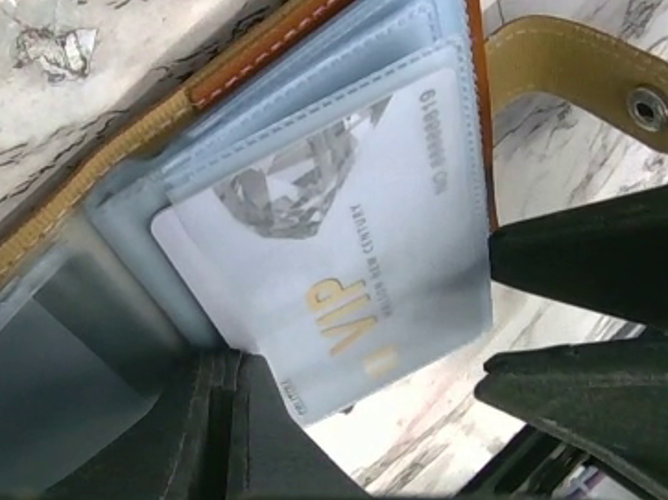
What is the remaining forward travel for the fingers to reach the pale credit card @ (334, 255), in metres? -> 0.010 m
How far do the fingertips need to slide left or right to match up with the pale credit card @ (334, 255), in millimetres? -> Right by 21 mm
